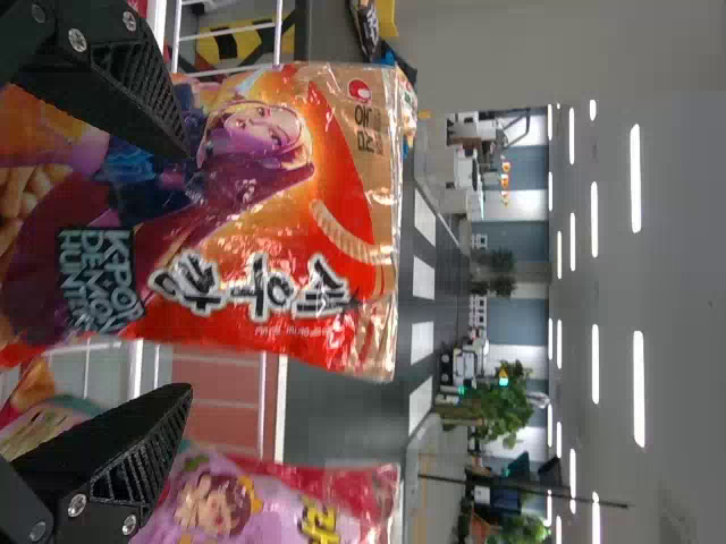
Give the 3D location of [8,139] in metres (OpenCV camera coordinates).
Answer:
(-0.156, -0.056, 0.192)

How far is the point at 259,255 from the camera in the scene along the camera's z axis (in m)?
0.196

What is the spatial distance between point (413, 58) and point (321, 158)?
5.570 feet

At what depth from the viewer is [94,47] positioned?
0.354 ft

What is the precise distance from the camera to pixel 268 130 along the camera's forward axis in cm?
20.2

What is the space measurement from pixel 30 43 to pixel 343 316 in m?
0.150

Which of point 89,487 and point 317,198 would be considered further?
point 317,198

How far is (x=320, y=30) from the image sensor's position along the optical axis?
1.058 m

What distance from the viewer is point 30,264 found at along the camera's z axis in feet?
0.610

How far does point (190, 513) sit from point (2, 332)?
11.1 centimetres

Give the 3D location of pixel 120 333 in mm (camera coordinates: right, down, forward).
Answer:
(-107, 28, 193)

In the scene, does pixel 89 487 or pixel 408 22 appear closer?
pixel 89 487

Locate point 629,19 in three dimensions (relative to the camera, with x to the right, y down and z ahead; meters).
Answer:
(0.860, -0.826, 1.459)

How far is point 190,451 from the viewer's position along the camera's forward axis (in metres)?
0.212

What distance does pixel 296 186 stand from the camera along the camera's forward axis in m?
0.204

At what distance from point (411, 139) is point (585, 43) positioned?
726mm

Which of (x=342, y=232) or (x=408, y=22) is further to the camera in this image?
(x=408, y=22)

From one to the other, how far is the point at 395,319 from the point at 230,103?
13.0 cm

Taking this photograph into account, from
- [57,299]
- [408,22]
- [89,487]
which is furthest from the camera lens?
[408,22]

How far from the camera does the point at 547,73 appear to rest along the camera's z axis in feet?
5.760

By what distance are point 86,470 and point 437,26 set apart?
5.684 feet

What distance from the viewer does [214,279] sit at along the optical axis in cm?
19.1

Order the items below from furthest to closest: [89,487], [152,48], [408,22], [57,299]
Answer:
1. [408,22]
2. [57,299]
3. [152,48]
4. [89,487]
